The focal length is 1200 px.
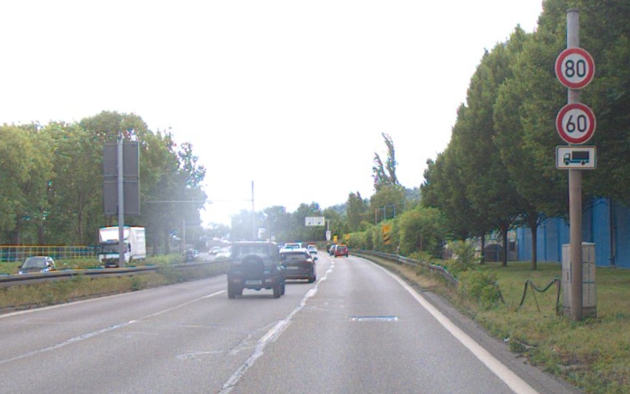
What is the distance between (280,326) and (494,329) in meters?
4.44

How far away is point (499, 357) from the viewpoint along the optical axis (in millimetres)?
17257

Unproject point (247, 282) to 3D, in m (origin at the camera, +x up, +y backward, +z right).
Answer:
(-2.45, -36.28, -2.01)

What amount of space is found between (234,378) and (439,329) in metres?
9.43

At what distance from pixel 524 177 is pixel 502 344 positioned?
3653 cm

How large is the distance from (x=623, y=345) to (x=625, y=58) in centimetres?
1178

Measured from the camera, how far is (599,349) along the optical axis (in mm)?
17015

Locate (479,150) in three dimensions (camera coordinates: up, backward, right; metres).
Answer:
(2.44, -65.78, 9.08)

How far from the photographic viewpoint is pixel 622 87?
27864 mm

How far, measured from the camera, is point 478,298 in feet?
97.0

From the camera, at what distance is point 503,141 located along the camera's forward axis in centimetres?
5485

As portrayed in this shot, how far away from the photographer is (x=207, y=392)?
12984 millimetres

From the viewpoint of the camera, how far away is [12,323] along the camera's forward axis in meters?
25.4

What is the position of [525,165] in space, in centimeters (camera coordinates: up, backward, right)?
(137, -5353, 948)

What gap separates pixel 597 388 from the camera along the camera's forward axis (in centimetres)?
1324

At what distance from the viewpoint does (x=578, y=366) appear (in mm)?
15349
